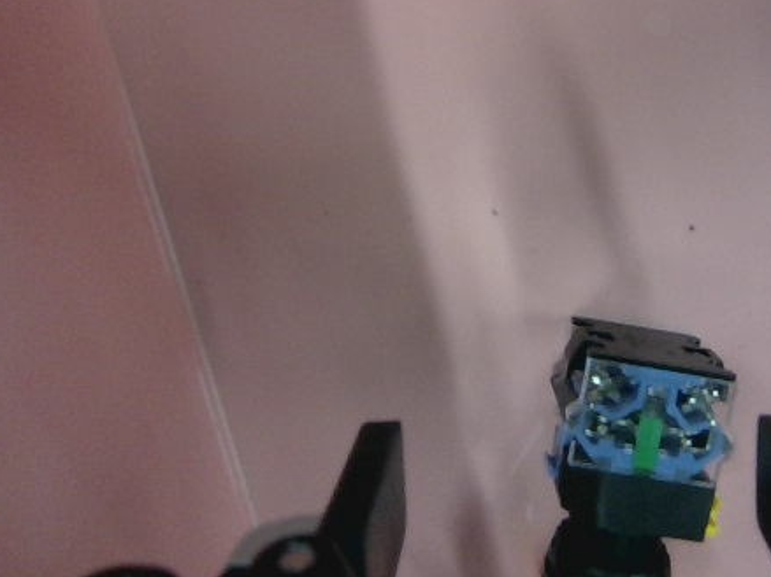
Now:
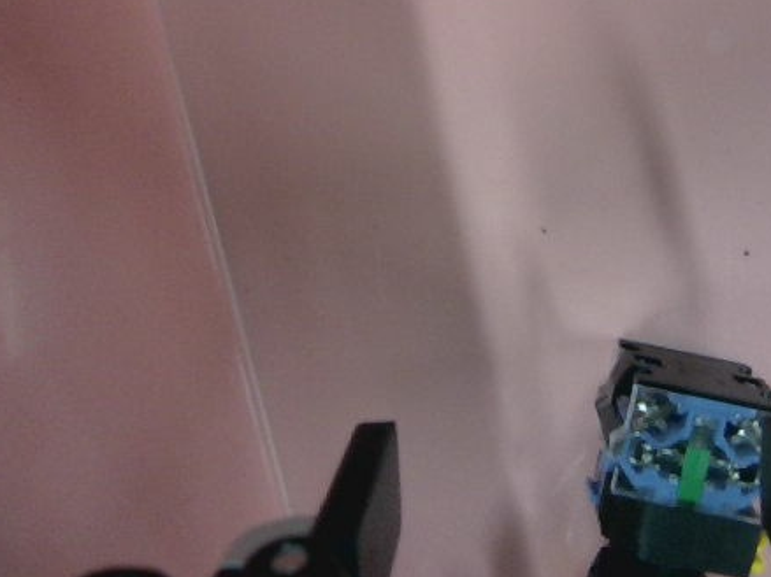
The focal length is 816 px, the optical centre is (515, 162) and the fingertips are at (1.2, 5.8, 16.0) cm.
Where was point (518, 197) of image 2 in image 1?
[468, 180]
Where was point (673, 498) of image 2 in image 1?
[629, 467]
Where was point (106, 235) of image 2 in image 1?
[53, 233]
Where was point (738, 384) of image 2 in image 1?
[687, 355]
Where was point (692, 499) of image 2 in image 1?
[648, 467]
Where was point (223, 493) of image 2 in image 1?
[186, 491]
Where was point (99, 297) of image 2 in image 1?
[48, 296]
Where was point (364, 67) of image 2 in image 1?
[310, 55]
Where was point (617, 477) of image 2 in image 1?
[574, 450]
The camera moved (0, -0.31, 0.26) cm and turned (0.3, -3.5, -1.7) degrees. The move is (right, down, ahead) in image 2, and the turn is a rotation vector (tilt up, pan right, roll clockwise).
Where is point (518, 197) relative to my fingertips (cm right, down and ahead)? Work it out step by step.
In image 1: (468, 180)
Lens distortion: small
With the camera's turn undone = (468, 180) rotated by (-0.3, 3.5, 1.7) degrees = (517, 184)
Disparity in y = 184 - 197 = -13 px
Pixels from centre = 184 - 162 = 22 px
Depth = (focal length × move down - pixels from centre × move ahead) / disparity = (816 × (-0.31) - 22 × 0.26) / (-13) = (-252.96 - 5.72) / (-13) = -258.68 / (-13) = 19.9 cm
Right of the camera = (x - centre x) × depth / focal length = (518 - 515) × 19.9 / 816 = 0.1 cm
Down from the camera = (y - centre y) × depth / focal length = (197 - 162) × 19.9 / 816 = 0.9 cm
Offset = (right, down, depth) - fingertips = (0.1, 0.9, 19.9) - (1.2, 5.8, 16.0) = (-1.1, -4.9, 3.9) cm
Between the fingers? no
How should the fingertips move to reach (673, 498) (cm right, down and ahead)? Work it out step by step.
In image 1: (629, 467)
Lens distortion: small, but the point shifts too little to triangulate reliably
Depth ≈ 16.9 cm
Right of the camera = (x - centre x) × depth / focal length = (673 - 515) × 16.9 / 816 = 3.3 cm
Down from the camera = (y - centre y) × depth / focal length = (498 - 162) × 16.9 / 816 = 7.0 cm
Offset = (right, down, depth) - fingertips = (3.3, 7.0, 16.9) - (1.2, 5.8, 16.0) = (2.1, 1.2, 0.9) cm
Between the fingers? maybe
